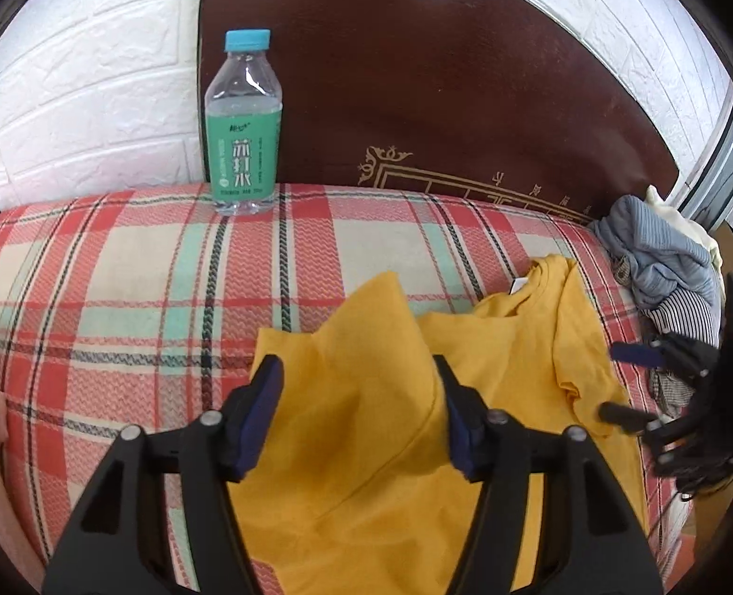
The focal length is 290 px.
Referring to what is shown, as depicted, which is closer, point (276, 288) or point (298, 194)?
point (276, 288)

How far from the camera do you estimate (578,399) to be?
163 mm

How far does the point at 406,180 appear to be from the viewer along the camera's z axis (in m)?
0.290

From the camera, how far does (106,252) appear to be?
0.535ft

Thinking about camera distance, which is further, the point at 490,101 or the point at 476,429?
the point at 490,101

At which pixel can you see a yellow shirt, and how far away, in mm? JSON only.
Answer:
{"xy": [497, 350], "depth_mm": 164}

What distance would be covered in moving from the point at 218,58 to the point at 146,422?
26.4 cm

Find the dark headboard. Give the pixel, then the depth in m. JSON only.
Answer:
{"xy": [458, 87], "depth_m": 0.205}

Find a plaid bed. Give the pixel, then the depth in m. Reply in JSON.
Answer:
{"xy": [128, 285], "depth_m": 0.156}

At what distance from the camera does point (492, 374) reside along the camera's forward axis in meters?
0.158

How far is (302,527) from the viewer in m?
0.107

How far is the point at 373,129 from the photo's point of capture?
236mm

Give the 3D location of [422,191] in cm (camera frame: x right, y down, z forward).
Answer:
(6.3, -11.7, 30.4)

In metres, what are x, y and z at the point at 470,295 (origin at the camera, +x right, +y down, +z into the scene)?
(0.084, -0.001, 0.223)

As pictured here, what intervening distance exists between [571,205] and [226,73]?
0.469 meters

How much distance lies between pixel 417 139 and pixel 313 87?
4.41 inches

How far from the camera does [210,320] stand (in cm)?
16.1

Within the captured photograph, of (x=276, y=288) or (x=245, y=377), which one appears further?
(x=276, y=288)

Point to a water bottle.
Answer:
(242, 130)

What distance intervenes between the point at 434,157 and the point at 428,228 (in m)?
0.086

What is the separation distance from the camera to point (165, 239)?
0.605 feet
